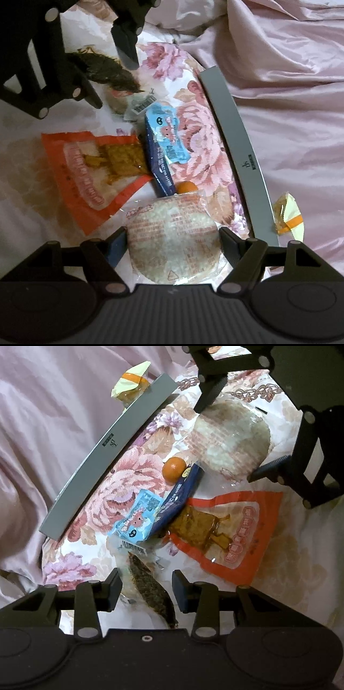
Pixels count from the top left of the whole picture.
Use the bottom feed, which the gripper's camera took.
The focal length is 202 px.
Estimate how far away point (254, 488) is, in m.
0.18
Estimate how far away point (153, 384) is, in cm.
26.9
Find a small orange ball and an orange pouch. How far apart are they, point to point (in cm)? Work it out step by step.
Small orange ball: at (174, 469), depth ≈ 25.7 cm
Orange pouch: at (228, 529), depth ≈ 16.9 cm
Difference across the image ≈ 8.7 cm
Depth difference = 25.7 - 16.9 = 8.8 cm
Total distance = √(difference across the image² + depth difference²) = √(8.7² + 8.8²) = 12.4 cm
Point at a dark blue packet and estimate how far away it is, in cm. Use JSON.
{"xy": [180, 496], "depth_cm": 23.1}
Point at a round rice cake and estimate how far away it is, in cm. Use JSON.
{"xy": [231, 435], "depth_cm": 14.5}
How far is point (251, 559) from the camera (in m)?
0.14
